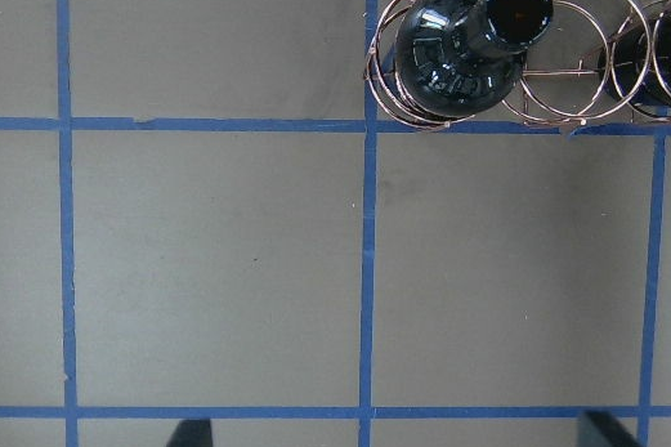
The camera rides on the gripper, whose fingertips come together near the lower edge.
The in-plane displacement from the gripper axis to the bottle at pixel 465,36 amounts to 4.1 cm to the right and 12.5 cm up.
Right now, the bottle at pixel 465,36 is 17.8 cm from the gripper tips.
